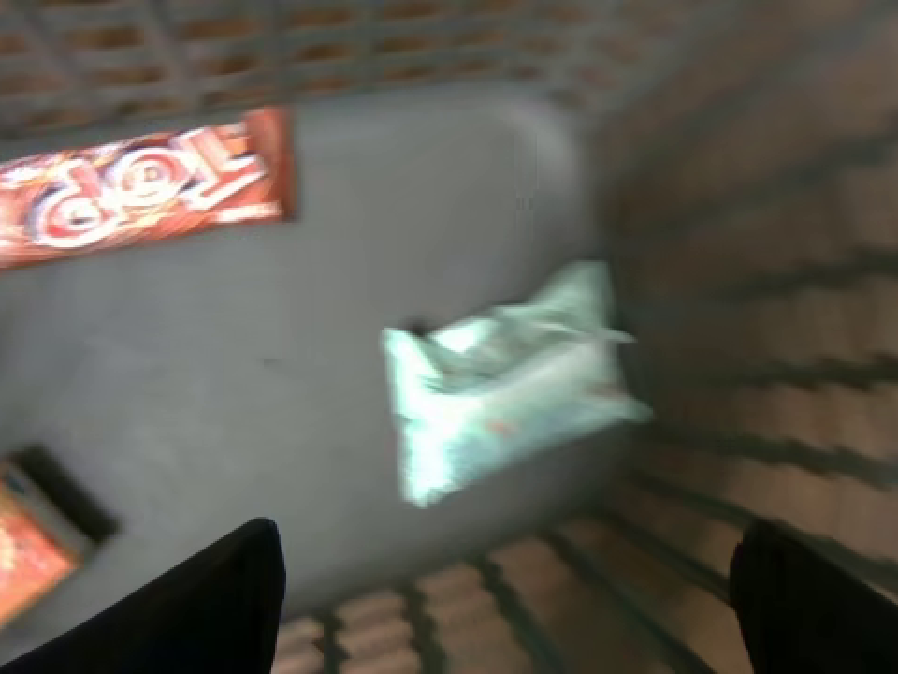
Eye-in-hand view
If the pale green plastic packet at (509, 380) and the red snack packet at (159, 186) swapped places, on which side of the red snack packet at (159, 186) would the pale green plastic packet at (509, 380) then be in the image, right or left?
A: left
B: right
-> A
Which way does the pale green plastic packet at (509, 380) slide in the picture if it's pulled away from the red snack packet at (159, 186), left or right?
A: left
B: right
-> B
